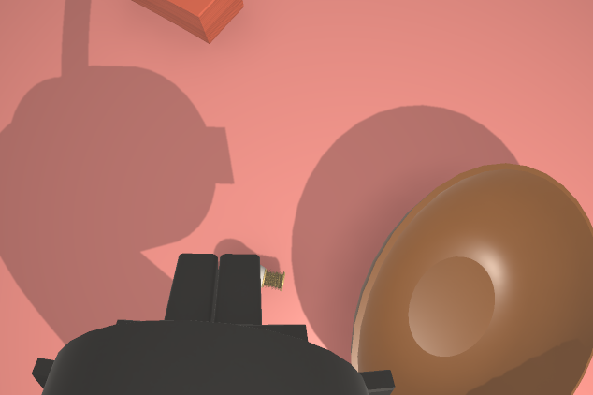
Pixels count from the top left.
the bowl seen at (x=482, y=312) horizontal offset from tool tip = Right by 16.9 cm.
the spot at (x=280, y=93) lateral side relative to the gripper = Right.
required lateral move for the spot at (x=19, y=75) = Left.
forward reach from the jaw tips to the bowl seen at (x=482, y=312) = 3.7 cm.
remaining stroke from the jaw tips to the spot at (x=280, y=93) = 13.2 cm.
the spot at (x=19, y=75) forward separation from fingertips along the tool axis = 16.7 cm.
